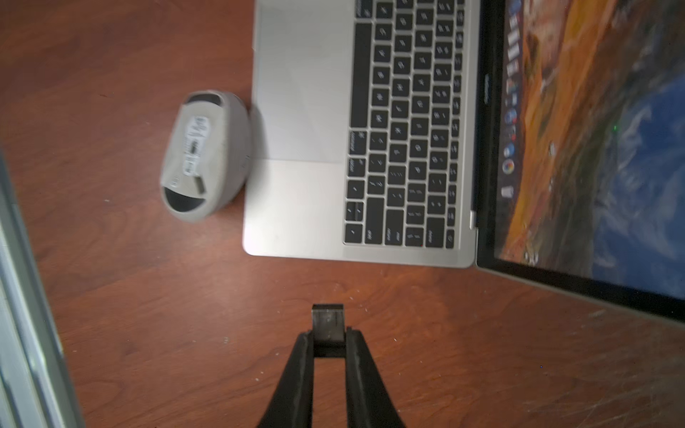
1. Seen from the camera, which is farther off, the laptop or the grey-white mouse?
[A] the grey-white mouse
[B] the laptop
B
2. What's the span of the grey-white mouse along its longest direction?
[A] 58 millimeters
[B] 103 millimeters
B
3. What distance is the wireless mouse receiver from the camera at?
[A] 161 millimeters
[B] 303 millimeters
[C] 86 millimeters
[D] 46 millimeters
C
